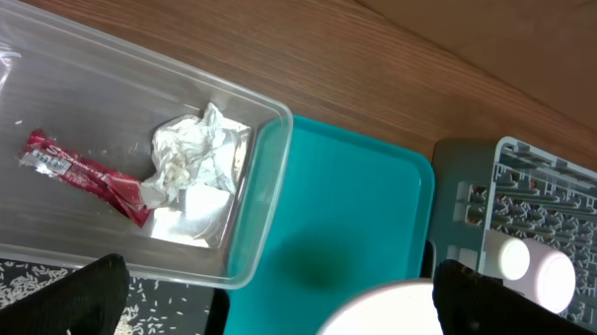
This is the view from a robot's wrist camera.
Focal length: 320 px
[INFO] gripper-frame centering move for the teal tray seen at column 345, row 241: 3.6 inches right and 9.5 inches down.
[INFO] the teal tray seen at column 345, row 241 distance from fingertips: 15.3 inches.
